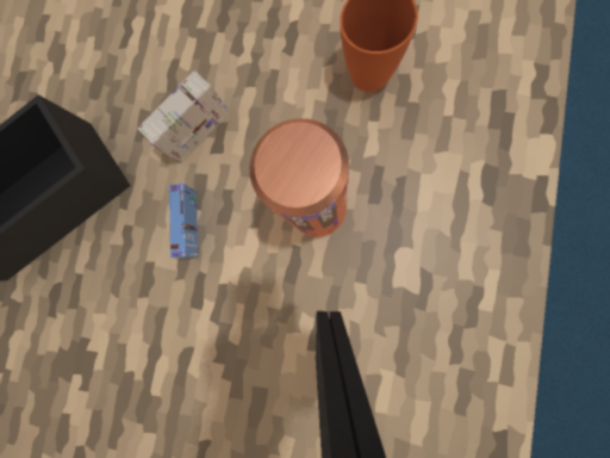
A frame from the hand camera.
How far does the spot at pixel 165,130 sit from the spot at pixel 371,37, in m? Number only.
0.202
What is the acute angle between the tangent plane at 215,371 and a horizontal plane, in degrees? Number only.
0
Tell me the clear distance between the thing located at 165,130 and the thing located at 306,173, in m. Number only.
0.106
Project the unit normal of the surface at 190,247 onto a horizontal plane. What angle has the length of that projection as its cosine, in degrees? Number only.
2
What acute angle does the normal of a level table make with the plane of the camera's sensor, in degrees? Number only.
81
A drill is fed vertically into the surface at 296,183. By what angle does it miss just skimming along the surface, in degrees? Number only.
90
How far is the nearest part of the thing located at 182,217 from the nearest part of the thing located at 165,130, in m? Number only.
0.029
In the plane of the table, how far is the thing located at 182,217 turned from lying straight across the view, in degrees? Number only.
86
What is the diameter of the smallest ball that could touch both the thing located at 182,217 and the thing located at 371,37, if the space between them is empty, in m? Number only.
0.178
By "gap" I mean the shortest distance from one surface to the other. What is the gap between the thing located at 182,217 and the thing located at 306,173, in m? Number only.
0.092
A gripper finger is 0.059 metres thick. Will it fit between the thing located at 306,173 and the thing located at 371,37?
Yep
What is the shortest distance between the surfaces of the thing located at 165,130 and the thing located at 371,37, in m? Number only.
0.115
